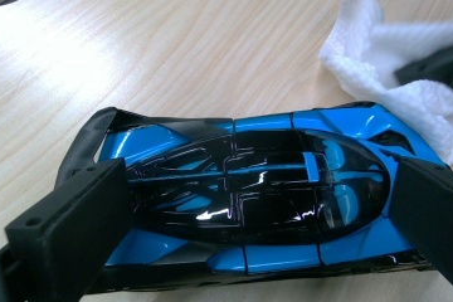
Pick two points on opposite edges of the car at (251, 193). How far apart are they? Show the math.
Physical size: about 6.0 cm
Opposite edges: (248, 118), (255, 280)
Apparent size = sqrt((255 - 248)^2 + (280 - 118)^2) = 162 px
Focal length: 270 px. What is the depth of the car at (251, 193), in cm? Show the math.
Depth = focal length * physical size / apparent size = 270 * 6.0 / 162 = 10.0 cm
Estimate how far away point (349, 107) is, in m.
0.117
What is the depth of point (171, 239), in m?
0.091
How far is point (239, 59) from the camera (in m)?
0.170
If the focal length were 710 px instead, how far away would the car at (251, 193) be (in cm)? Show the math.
Depth = focal length * physical size / apparent size = 710 * 6.0 / 162 = 26.3 cm
